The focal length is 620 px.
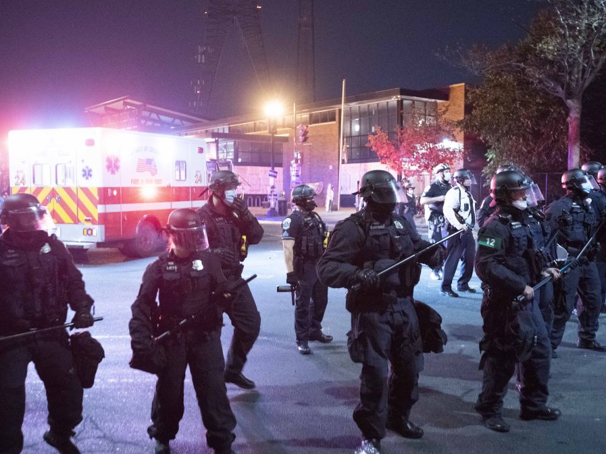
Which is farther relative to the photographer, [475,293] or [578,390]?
[475,293]

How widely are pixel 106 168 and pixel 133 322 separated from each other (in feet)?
34.5

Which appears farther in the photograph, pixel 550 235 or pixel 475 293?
pixel 475 293

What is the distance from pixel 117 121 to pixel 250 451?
2186 inches

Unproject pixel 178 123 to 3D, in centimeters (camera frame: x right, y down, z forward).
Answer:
(-1189, -989, 5899)

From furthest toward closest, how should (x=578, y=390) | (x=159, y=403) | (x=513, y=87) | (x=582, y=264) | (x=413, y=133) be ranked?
(x=413, y=133), (x=513, y=87), (x=582, y=264), (x=578, y=390), (x=159, y=403)

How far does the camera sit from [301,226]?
686 centimetres

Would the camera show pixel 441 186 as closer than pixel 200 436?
No

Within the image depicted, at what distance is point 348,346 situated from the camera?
4284 millimetres

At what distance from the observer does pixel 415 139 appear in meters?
35.5

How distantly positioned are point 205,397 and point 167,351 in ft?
1.30

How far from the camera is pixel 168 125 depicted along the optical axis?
2282 inches

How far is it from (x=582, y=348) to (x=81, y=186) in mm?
10954

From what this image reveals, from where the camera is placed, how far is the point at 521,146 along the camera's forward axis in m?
27.5

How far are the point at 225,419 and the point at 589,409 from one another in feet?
10.0

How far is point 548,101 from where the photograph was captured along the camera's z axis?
26756mm

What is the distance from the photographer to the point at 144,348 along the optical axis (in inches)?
152

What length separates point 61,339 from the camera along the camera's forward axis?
4.01 m

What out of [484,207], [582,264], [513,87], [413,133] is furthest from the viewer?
[413,133]

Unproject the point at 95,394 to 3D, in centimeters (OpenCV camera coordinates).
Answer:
(-188, 152, 555)

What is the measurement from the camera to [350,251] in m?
4.31

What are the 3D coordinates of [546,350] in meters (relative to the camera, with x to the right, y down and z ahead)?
(1.89, 0.96, 4.75)

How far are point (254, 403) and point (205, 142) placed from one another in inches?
507
